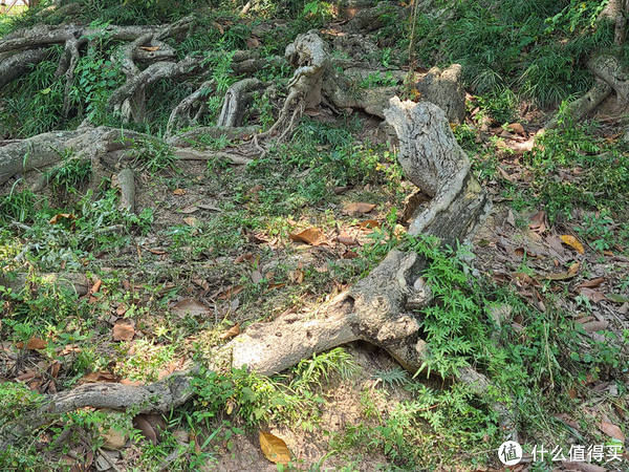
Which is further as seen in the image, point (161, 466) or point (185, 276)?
point (185, 276)

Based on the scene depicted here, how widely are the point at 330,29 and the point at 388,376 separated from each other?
585 centimetres

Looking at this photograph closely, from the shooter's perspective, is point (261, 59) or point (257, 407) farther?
point (261, 59)

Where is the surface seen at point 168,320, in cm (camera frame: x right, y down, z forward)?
(-86, 50, 406)

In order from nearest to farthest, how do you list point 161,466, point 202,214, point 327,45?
point 161,466
point 202,214
point 327,45

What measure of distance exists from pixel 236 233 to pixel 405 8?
16.7 feet

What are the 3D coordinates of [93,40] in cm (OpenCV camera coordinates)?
(-258, -229, 805)

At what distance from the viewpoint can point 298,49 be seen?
6883mm

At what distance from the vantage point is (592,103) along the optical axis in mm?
6859

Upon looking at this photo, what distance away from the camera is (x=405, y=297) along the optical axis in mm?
3932

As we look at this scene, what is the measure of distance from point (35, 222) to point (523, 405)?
11.8 feet

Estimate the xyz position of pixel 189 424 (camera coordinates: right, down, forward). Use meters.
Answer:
(-0.62, 0.93, 3.41)

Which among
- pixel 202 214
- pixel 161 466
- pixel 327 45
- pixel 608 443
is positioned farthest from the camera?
pixel 327 45

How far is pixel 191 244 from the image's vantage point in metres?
4.83

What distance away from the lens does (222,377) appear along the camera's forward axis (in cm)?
350

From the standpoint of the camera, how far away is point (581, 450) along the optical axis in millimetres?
3768

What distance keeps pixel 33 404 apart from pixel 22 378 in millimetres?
450

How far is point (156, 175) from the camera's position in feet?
19.0

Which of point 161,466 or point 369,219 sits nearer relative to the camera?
point 161,466

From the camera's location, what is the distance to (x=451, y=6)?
8.30m

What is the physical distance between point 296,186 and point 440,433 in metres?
2.63

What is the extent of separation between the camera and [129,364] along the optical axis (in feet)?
12.2

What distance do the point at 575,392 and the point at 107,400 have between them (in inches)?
106
